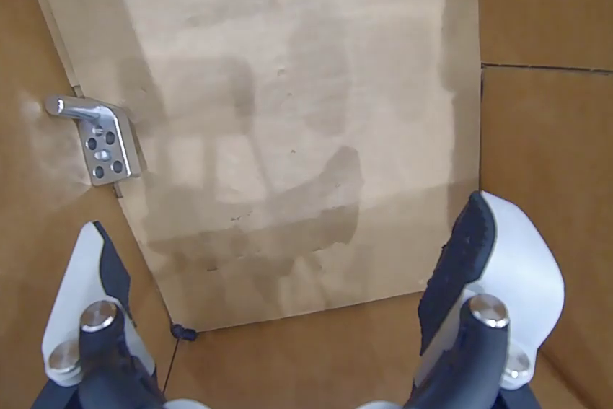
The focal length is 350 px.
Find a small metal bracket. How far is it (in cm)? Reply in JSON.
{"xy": [104, 127], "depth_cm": 17.4}
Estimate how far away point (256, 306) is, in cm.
23.9
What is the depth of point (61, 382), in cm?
7.8
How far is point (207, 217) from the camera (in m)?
0.212
